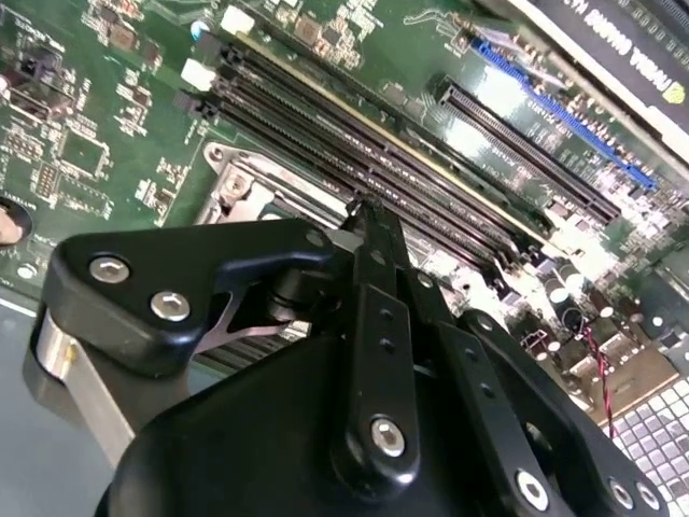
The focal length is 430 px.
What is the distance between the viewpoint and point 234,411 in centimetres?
6.5

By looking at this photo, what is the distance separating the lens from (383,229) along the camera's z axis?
0.466 feet

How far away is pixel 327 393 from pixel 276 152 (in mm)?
112

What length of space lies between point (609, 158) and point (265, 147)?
0.445 ft

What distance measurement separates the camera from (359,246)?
0.132 metres

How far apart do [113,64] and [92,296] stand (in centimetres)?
11.9

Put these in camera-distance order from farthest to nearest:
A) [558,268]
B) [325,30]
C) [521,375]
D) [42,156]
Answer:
[558,268]
[42,156]
[325,30]
[521,375]

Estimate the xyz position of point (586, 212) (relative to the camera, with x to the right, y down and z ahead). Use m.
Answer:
(0.097, -0.017, 0.169)

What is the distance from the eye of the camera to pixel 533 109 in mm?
157

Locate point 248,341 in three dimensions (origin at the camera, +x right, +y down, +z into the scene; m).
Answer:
(-0.049, 0.045, 0.221)

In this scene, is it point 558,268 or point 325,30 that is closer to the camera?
point 325,30

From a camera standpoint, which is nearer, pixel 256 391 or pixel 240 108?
pixel 256 391

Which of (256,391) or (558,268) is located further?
(558,268)

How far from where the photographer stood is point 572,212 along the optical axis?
18.0cm

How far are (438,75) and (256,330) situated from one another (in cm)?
10.8

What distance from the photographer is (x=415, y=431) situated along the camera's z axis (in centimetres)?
6.8

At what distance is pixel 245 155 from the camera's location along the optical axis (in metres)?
0.167

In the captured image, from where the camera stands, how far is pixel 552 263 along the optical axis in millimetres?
172

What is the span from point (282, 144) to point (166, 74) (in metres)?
0.048

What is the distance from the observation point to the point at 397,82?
6.02 inches

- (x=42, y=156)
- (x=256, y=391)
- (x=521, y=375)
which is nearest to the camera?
(x=256, y=391)

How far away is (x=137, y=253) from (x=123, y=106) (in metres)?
0.105

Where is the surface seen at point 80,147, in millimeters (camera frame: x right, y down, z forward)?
(-105, -43, 168)
